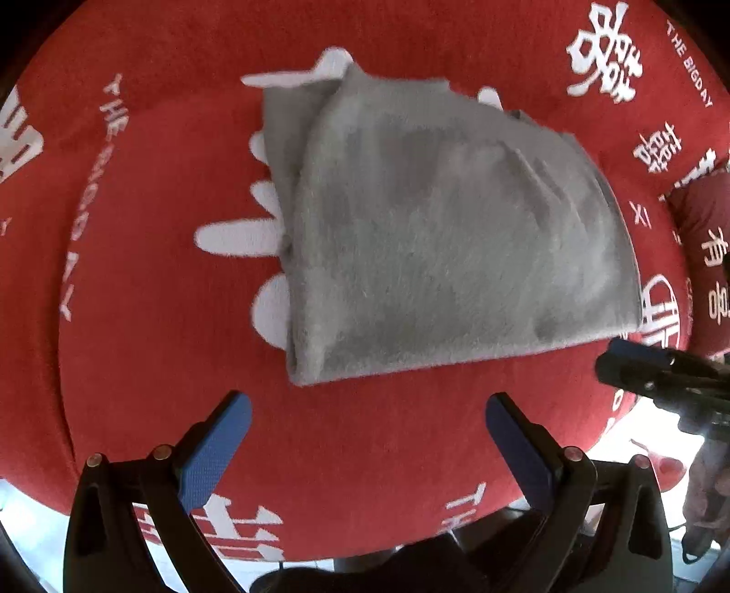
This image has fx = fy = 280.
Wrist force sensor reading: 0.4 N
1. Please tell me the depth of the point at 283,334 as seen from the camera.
roughly 17.5cm
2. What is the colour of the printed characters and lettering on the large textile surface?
They are white.
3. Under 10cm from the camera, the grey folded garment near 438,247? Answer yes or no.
no
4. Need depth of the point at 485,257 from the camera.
roughly 18.7cm
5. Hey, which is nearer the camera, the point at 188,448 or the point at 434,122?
the point at 188,448
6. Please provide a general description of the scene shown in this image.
A piece of grey fabric, apparently folded, lies on a large red textile surface decorated with white characters and lettering. The two black fingers of a gripper with blue inner pads extend into the view from the bottom. Part of another dark mechanical device is visible at the right edge.
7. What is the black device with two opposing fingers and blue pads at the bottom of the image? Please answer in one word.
Gripper
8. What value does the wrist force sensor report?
0.4 N
